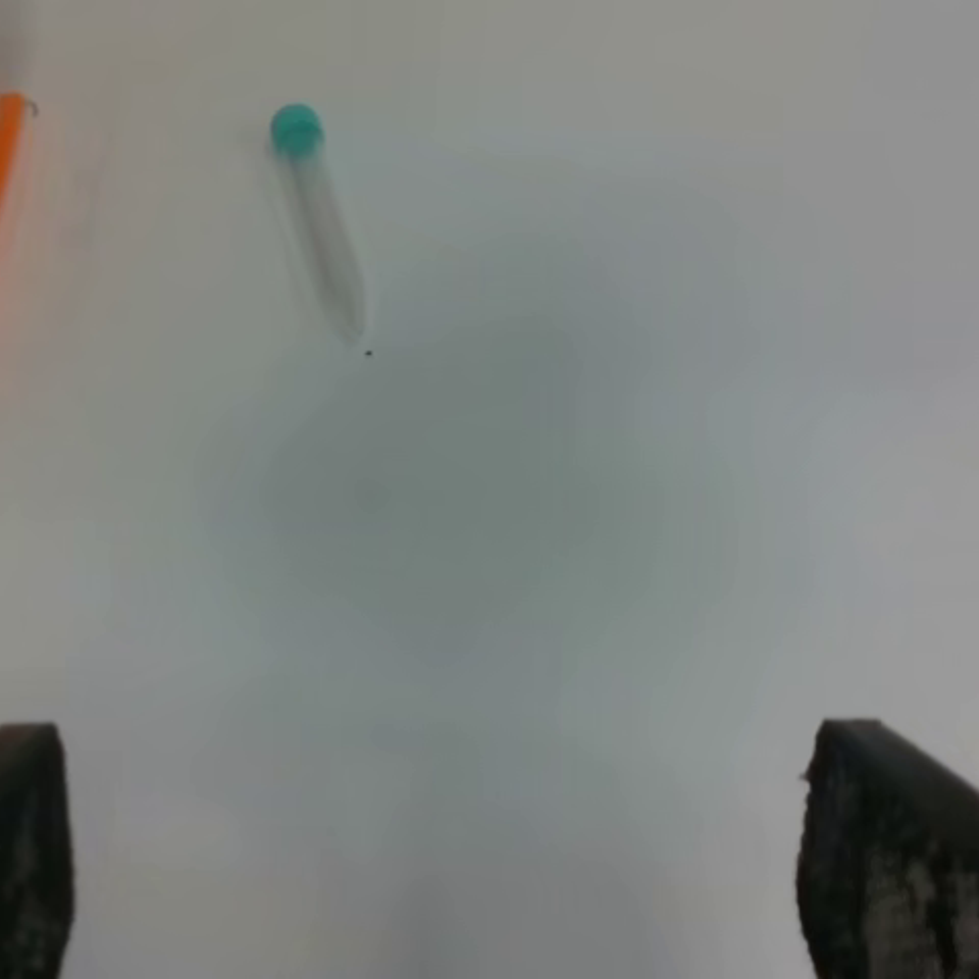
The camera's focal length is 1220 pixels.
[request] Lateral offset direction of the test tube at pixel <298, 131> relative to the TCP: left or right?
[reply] Left
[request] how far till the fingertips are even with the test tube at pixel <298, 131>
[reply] About 17.3 inches
